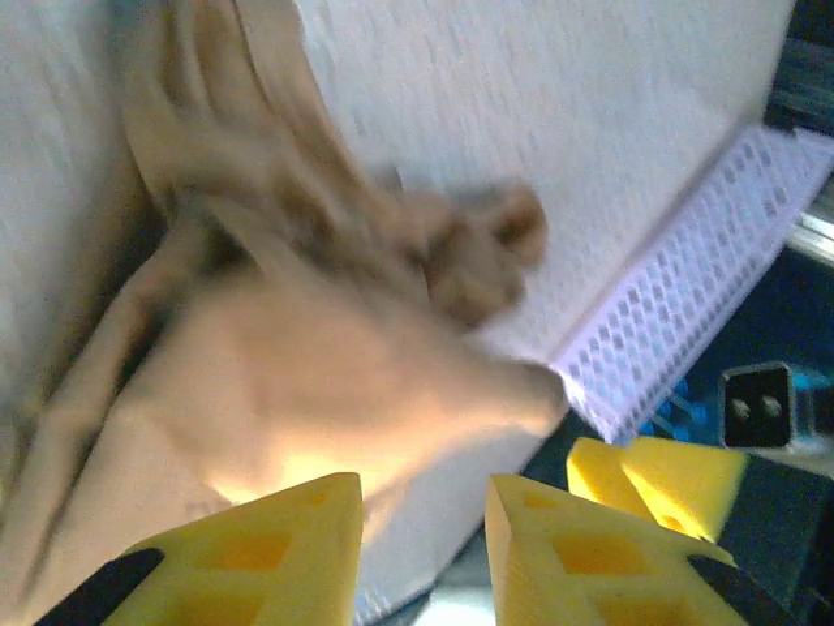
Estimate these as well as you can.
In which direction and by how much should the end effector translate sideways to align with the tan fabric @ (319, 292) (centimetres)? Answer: left 2.9
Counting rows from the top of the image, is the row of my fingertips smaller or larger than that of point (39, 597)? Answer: smaller
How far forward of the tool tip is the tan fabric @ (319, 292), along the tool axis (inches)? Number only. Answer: 2.3
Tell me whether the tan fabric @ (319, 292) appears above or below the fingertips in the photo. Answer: above
